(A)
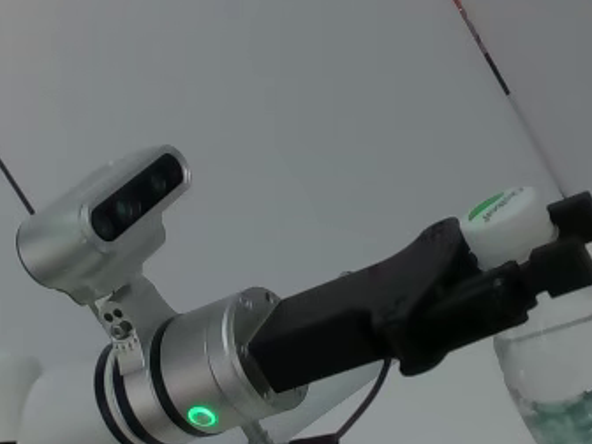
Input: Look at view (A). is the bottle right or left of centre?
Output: Right.
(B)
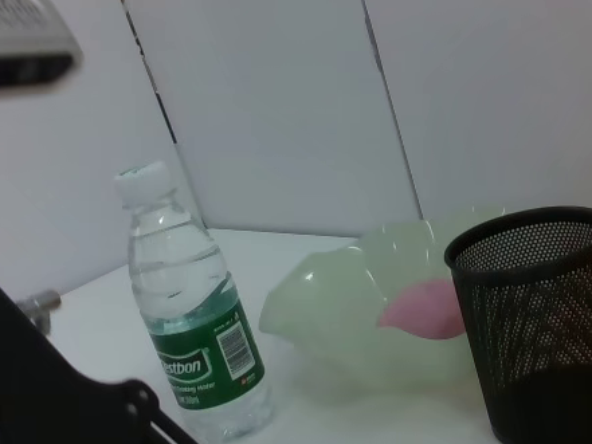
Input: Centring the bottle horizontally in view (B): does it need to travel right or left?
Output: Right.
